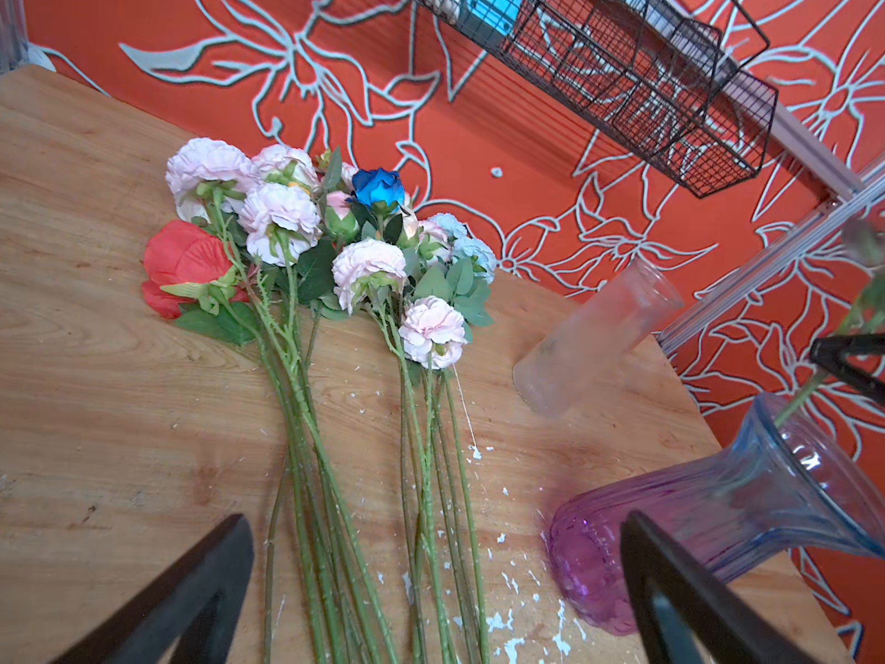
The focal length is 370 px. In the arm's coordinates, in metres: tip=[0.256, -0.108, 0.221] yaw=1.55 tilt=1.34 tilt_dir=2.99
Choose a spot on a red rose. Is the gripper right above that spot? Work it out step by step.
Red rose: pixel (183, 252)
Spot straight below the gripper: below the picture
Offset right in the picture ≈ -0.150 m
Offset up in the picture ≈ 0.237 m
Picture right, in the arm's axes = (cos(yaw), sin(yaw)) = (cos(1.55), sin(1.55)) = (0.021, 1.000)
Picture up, in the arm's axes = (-sin(yaw), cos(yaw)) = (-1.000, 0.021)
Move = offset right × picture right + offset up × picture up = -0.150 × (0.021, 1.000) + 0.237 × (-1.000, 0.021) = (-0.240, -0.145) m
New position = tip + move = (0.256, -0.108) + (-0.240, -0.145) = (0.016, -0.253) m
Length of the move = √((-0.240)² + (-0.145)²) = 0.280 m
Lined up (within 0.02 m)? 0.280 ≥ 0.02, so no
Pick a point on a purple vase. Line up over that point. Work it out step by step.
Purple vase: pixel (780, 492)
Spot straight below the gripper: below the picture
Offset right in the picture ≈ 0.238 m
Offset up in the picture ≈ 0.062 m
Picture right, in the arm's axes = (cos(yaw), sin(yaw)) = (cos(1.55), sin(1.55)) = (0.021, 1.000)
Picture up, in the arm's axes = (-sin(yaw), cos(yaw)) = (-1.000, 0.021)
Move = offset right × picture right + offset up × picture up = 0.238 × (0.021, 1.000) + 0.062 × (-1.000, 0.021) = (-0.057, 0.239) m
New position = tip + move = (0.256, -0.108) + (-0.057, 0.239) = (0.199, 0.131) m
Length of the move = √((-0.057)² + 0.239²) = 0.246 m
Lined up already (within 0.02 m)? 0.246 ≥ 0.02, so no
